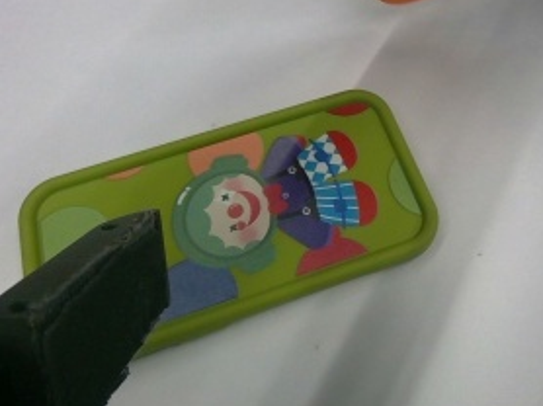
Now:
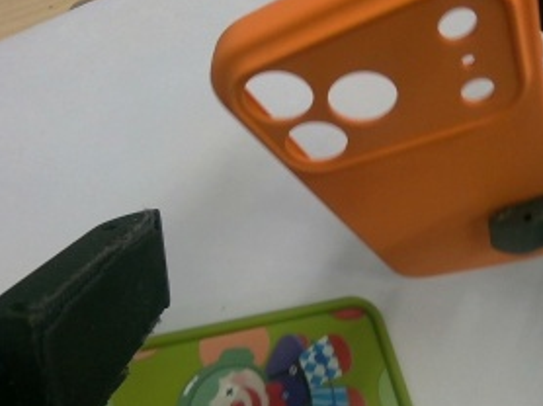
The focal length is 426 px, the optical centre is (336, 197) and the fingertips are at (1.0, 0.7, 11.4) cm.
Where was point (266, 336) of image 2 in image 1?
[259, 140]
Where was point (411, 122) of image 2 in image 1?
out of view
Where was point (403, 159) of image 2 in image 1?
out of view
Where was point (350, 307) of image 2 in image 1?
[352, 102]
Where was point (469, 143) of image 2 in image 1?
out of view
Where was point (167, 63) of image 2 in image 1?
out of view
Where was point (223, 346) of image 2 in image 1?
[214, 154]
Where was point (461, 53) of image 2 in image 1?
out of view
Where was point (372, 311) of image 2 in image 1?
[377, 103]
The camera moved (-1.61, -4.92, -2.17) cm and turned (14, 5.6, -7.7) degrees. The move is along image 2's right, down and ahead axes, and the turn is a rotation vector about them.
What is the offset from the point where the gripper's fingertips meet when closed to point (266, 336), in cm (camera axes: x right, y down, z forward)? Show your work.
In image 1: (259, 140)
Lens distortion: small
Without the rotation = (259, 140) rotated by (-14, -5.6, 7.7) degrees = (217, 231)
Parallax in y = 231 - 336 = -105 px
Pixels from centre = 231 - 197 = 34 px
Depth = (focal length * move down - pixels from centre * move ahead) / parallax = (426 * (-4.92) - 34 * (-2.17)) / (-105) = (-2095.92 - (-73.78)) / (-105) = -2022.14 / (-105) = 19.3 cm
Right of the camera = (x - centre x) * depth / focal length = (266 - 336) * 19.3 / 426 = -3.2 cm
Down from the camera = (y - centre y) * depth / focal length = (336 - 197) * 19.3 / 426 = 6.3 cm
From the fingertips = (right, down, depth) - fingertips = (-3.2, 6.3, 19.3) - (1.0, 0.7, 11.4) = (-4.2, 5.6, 7.9) cm
Between the fingers? no
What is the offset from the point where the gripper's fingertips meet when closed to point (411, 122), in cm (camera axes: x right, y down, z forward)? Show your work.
In image 1: out of view, so can't triangulate
Estimated depth ≈ 11.8 cm
Right of the camera = (x - centre x) * depth / focal length = (411 - 336) * 11.8 / 426 = 2.1 cm
Down from the camera = (y - centre y) * depth / focal length = (122 - 197) * 11.8 / 426 = -2.1 cm
From the fingertips = (right, down, depth) - fingertips = (2.1, -2.1, 11.8) - (1.0, 0.7, 11.4) = (1.1, -2.8, 0.4) cm
Between the fingers? no
